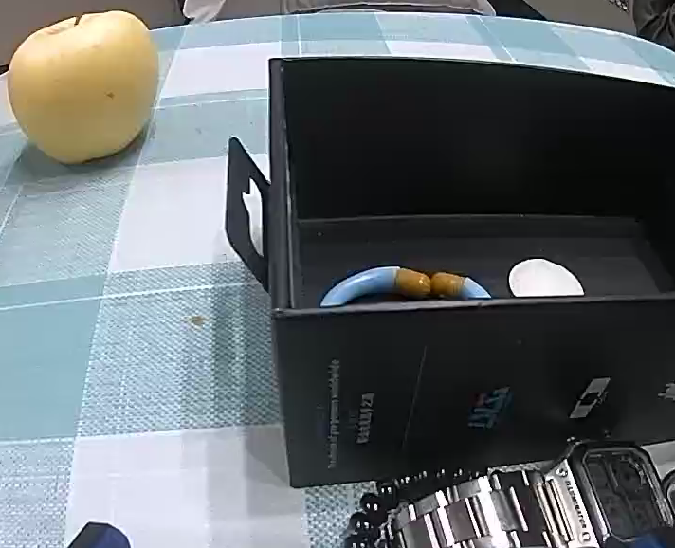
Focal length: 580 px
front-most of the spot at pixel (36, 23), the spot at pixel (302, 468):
The spot at pixel (302, 468)
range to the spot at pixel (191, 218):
24.1 centimeters
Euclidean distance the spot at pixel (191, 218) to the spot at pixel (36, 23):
120.9 centimeters
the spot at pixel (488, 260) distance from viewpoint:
22.3 centimeters
